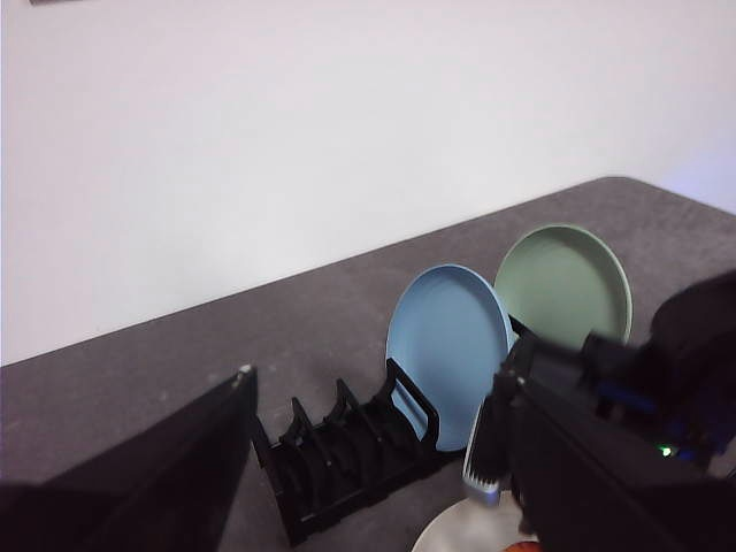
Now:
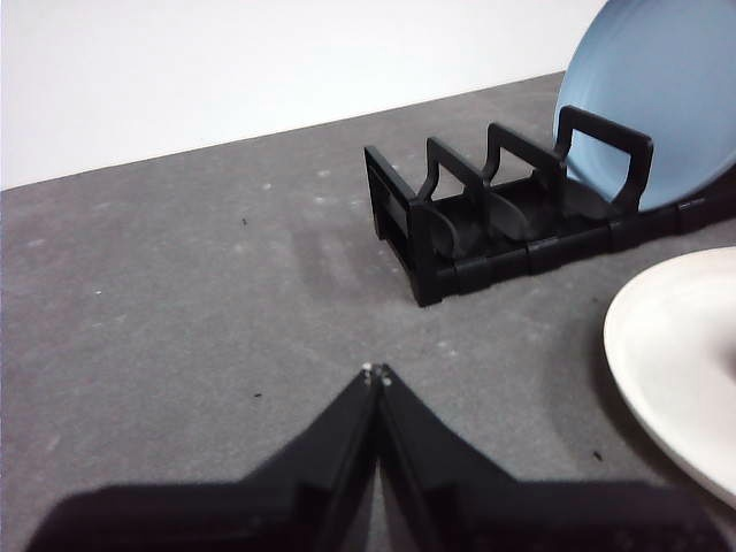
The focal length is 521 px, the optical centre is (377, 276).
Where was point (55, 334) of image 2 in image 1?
out of view
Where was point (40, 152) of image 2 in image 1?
out of view
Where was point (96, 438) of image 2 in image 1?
out of view
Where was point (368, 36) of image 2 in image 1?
[245, 234]
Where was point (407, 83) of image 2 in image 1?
[281, 262]
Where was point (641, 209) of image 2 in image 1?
[437, 449]
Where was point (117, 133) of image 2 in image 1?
[17, 336]
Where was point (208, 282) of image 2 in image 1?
hidden
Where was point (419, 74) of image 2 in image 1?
[290, 254]
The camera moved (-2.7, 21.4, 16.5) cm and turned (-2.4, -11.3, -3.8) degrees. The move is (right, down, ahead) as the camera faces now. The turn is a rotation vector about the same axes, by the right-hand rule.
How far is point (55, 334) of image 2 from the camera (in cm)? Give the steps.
Same point in image 1: out of view, so can't triangulate
Depth ≈ 38.4 cm
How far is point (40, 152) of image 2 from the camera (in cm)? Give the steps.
Same point in image 1: out of view, so can't triangulate
Depth ≈ 68.7 cm
